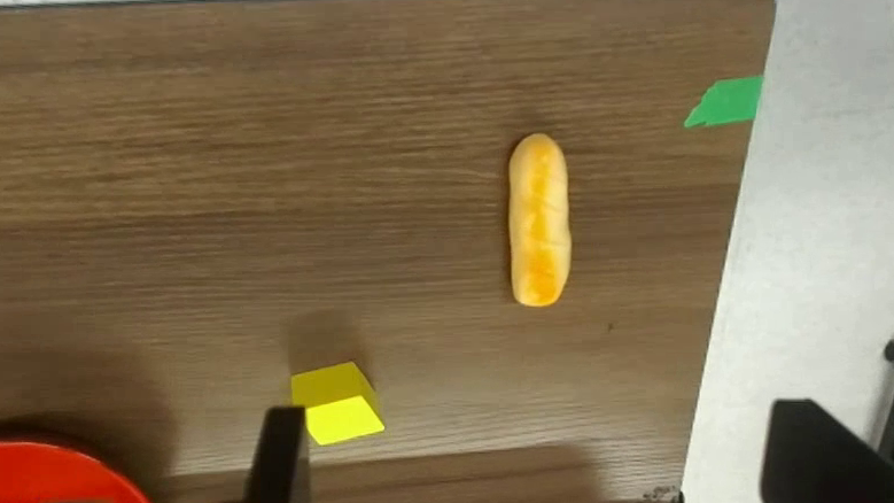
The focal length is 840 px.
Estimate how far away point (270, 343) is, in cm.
50.2
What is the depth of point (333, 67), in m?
0.43
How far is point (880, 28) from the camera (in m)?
1.16
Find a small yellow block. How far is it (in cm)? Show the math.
Position in the image: (329, 391)
Edges: (326, 368), (344, 440)
Size in pixels = √((344 − 326)² + (440 − 368)²) = 74 px
True size ≈ 4.6 cm
Depth = focal length × true size ÷ size in pixels = 840 × 4.6 ÷ 74 = 52.2 cm
